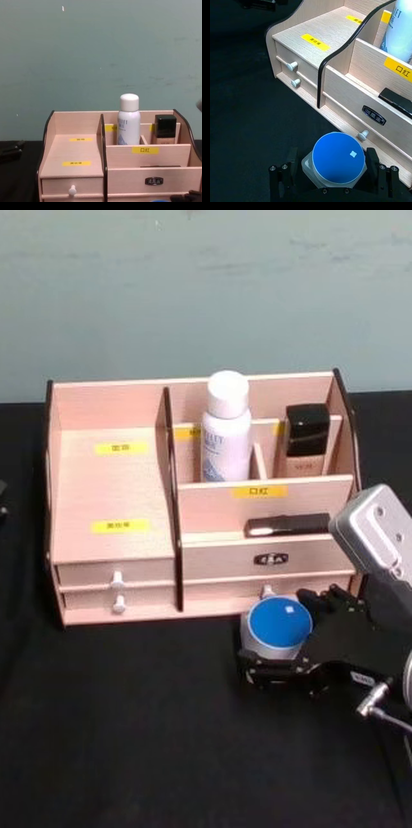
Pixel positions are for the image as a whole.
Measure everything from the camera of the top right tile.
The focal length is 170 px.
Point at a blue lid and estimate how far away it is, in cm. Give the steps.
Pixel: (337, 161)
Edges: (312, 157), (364, 157)
Size in pixels = 364 - 312 = 52 px
True size ≈ 5.2 cm
Depth = focal length · true size / size in pixels = 170 · 5.2 / 52 = 17.0 cm
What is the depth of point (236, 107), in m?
0.27
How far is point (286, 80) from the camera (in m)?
0.30
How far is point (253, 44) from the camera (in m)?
0.38
